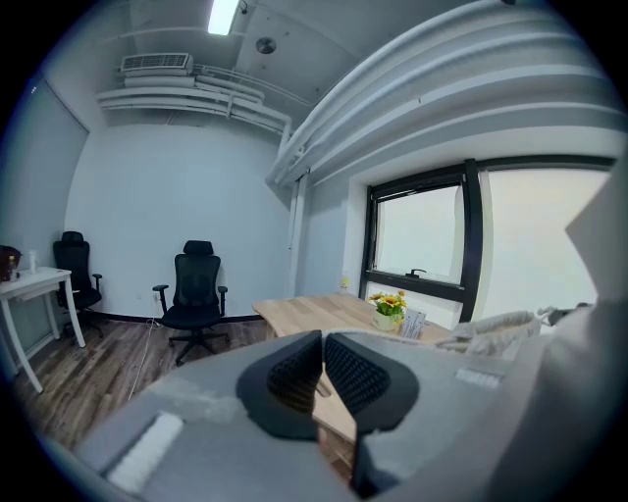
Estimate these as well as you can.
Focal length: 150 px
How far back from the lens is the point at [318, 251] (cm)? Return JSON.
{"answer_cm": 161.5}

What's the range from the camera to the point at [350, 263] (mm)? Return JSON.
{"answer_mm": 1310}

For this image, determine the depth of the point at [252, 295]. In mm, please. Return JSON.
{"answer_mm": 1859}

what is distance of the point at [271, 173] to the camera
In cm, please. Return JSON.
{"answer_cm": 161.0}

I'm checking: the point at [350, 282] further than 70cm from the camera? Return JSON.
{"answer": true}

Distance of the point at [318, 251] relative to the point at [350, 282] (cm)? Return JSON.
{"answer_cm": 50.7}

